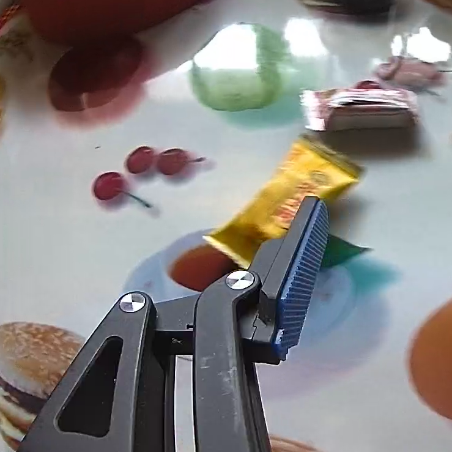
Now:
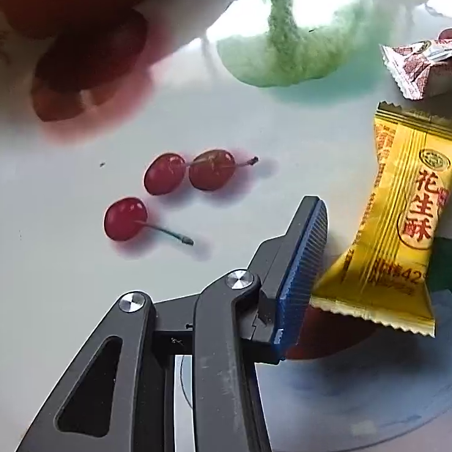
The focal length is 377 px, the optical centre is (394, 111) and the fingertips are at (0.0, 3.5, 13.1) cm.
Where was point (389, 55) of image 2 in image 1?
[307, 96]
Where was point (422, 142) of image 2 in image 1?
[319, 165]
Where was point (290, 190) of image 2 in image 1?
[224, 182]
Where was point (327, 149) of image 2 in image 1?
[252, 158]
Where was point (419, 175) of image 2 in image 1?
[302, 184]
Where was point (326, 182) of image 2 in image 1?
[247, 180]
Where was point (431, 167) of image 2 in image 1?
[315, 182]
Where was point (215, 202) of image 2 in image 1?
[171, 183]
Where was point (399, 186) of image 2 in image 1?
[286, 186]
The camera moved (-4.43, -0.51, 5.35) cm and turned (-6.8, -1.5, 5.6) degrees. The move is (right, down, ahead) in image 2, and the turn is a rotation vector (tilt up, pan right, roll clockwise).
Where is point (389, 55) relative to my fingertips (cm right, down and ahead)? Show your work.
Same point in image 1: (307, 96)
Lens distortion: small
Corrected for the turn = (307, 96) rotated by (6.8, 1.5, -5.6) degrees = (313, 59)
Shift in x = 313 - 389 = -76 px
Pixels from centre = 313 - 394 = -81 px
Depth = (focal length * move right - pixels from centre * move ahead) / shift = (377 * (-4.43) - (-81) * 5.35) / (-76) = (-1670.11 - (-433.35)) / (-76) = -1236.76 / (-76) = 16.3 cm
Right of the camera = (x - centre x) * depth / focal length = (389 - 394) * 16.3 / 377 = -0.2 cm
Down from the camera = (y - centre y) * depth / focal length = (55 - 111) * 16.3 / 377 = -2.4 cm
From the fingertips = (right, down, depth) - fingertips = (-0.2, -2.4, 16.3) - (0.0, 3.5, 13.1) = (-0.2, -5.9, 3.2) cm
Would closing now pinch that exact spot? no
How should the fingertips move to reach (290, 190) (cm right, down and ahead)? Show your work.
Same point in image 1: (224, 182)
Lens distortion: too large to triangulate
Depth by eye: about 13.1 cm
Right of the camera: about -3.8 cm
Down from the camera: about 2.9 cm
From the fingertips = (right, down, depth) - fingertips = (-3.8, 2.9, 13.1) - (0.0, 3.5, 13.1) = (-3.8, -0.6, 0.0) cm
Would closing now pinch that exact spot? maybe
